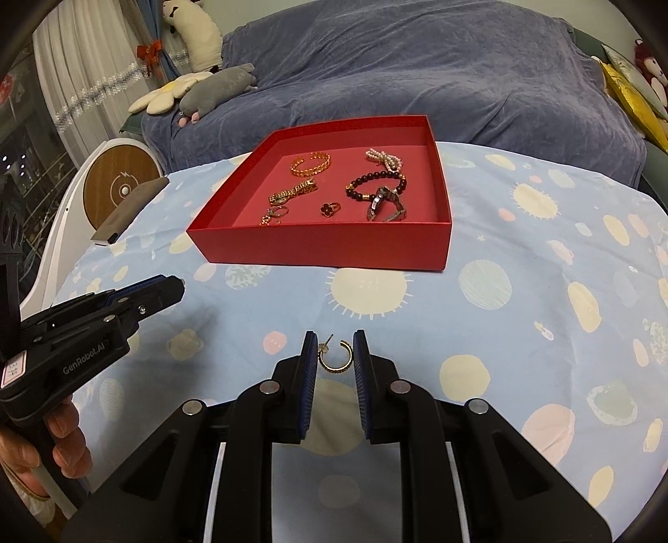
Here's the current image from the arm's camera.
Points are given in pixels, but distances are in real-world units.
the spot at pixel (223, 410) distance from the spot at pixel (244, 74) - 1451 mm
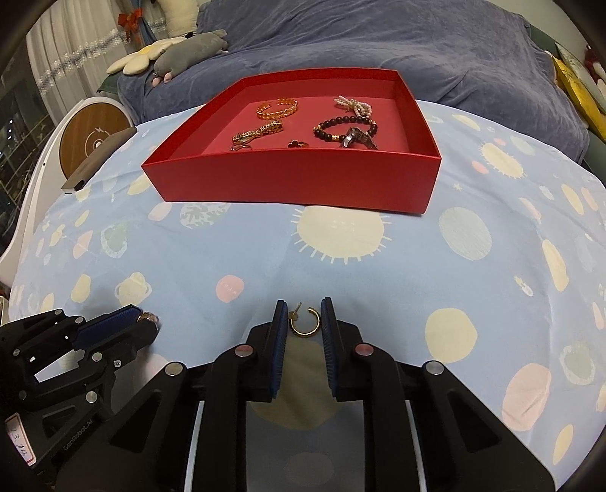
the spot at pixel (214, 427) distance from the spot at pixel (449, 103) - 849 mm
